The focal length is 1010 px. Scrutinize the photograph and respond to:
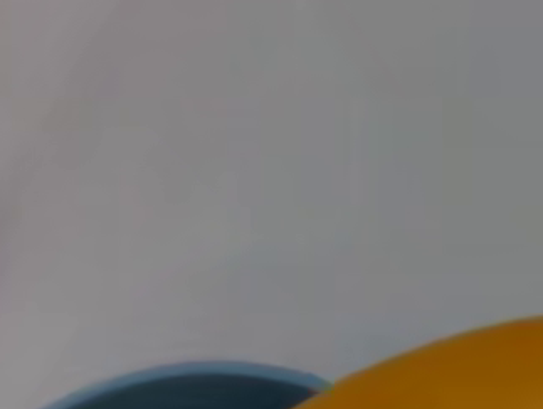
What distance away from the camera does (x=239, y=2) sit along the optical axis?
0.340m

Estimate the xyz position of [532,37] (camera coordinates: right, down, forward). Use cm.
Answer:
(7.9, -5.0, 30.3)

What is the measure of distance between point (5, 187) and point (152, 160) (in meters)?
0.049

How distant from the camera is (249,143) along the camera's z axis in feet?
1.032

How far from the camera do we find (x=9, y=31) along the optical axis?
362 millimetres

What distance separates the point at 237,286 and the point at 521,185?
8.6cm

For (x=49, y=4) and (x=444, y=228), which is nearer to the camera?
(x=444, y=228)

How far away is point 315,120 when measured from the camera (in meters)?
0.311

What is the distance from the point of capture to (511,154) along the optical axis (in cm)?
28.8

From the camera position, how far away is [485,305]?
0.884 ft

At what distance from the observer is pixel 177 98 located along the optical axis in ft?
1.082

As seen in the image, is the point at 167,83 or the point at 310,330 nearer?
the point at 310,330

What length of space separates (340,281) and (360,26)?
0.088m

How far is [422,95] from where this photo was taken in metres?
0.305

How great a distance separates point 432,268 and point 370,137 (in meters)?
0.048

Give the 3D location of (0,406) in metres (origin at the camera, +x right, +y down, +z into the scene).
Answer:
(-0.076, 0.057, 0.296)

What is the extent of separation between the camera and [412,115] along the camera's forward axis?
30.3 cm

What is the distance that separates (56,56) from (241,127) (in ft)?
0.250

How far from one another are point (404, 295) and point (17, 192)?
0.131 meters

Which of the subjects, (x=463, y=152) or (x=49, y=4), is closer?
(x=463, y=152)

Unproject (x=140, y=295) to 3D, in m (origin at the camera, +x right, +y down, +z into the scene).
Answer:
(-0.038, 0.026, 0.301)
